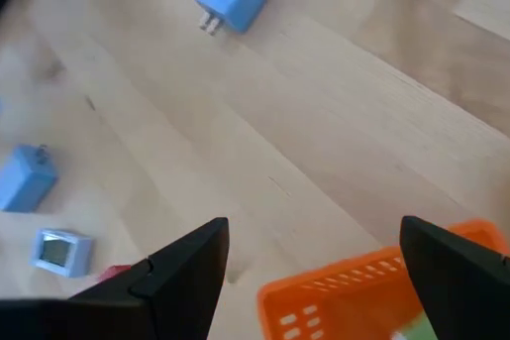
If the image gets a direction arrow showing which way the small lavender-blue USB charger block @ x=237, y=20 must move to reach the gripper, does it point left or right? Right
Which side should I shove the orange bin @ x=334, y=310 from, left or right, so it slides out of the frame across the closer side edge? Left
